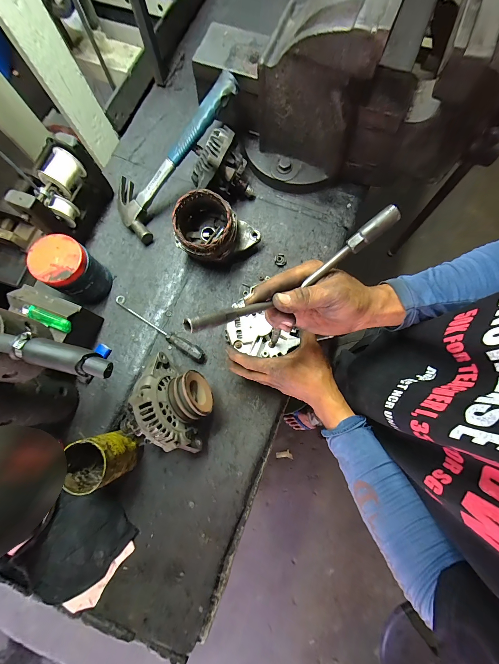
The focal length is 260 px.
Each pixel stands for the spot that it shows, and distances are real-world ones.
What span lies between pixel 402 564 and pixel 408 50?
1.170 metres

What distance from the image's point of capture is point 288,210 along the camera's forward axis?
603mm

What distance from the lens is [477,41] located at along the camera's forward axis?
1.065 feet

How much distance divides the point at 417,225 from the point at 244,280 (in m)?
0.468

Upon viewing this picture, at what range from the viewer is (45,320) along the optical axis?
0.452 meters

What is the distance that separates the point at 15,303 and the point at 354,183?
71.8 centimetres

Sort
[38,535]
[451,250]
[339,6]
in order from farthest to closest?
[451,250], [38,535], [339,6]

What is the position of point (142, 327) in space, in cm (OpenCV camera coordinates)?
(-21.9, -0.5, 53.9)

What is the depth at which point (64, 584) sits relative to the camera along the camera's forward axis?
0.425m

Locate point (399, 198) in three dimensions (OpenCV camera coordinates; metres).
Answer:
(0.345, -0.301, 0.600)

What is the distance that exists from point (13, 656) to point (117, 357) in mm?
2152

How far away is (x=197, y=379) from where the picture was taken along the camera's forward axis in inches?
17.45

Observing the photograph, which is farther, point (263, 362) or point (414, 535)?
point (263, 362)

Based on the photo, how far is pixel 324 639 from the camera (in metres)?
1.071

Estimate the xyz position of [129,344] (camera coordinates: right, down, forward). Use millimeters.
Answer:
(-242, 29, 531)

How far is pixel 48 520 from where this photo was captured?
450 mm

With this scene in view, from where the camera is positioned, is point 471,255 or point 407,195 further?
point 407,195

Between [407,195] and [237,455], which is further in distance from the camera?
[407,195]

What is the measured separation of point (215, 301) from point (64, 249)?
0.277 meters

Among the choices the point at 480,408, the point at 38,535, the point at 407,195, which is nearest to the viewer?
the point at 480,408

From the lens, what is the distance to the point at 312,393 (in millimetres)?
361

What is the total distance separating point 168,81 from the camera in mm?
715

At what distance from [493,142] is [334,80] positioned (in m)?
0.312
